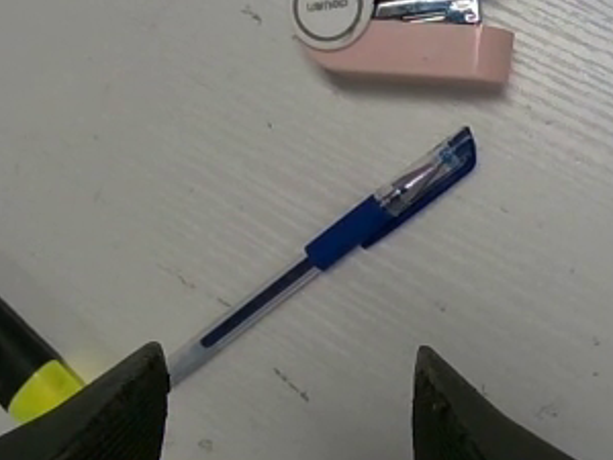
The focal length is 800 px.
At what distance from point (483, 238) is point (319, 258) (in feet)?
0.174

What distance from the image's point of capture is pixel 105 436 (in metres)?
0.104

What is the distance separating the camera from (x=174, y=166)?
0.924 feet

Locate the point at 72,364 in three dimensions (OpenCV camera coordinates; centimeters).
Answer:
(-8.7, 5.0, 29.6)

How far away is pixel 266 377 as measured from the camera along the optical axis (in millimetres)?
277

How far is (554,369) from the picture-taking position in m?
0.253

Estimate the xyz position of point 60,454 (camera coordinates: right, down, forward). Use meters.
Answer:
(-0.029, 0.026, 0.092)

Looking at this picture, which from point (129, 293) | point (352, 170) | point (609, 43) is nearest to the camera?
point (609, 43)

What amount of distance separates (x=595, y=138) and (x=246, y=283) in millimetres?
123

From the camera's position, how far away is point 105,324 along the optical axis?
11.49 inches

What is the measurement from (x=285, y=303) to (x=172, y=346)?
0.045 meters

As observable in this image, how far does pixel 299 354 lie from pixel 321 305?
1.9cm

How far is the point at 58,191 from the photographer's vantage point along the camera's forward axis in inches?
11.55

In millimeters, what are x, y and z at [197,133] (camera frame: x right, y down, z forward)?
(-38, -33, 279)

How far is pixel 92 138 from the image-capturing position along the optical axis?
11.37 inches

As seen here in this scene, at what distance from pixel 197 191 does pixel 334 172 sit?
4.9cm

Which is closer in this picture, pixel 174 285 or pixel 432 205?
pixel 432 205

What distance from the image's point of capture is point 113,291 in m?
0.290

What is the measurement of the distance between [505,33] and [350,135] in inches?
2.34

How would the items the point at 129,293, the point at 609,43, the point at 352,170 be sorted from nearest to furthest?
the point at 609,43 < the point at 352,170 < the point at 129,293

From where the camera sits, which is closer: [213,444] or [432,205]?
[432,205]

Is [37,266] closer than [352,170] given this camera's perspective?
No

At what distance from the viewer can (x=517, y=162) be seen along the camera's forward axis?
0.827 ft
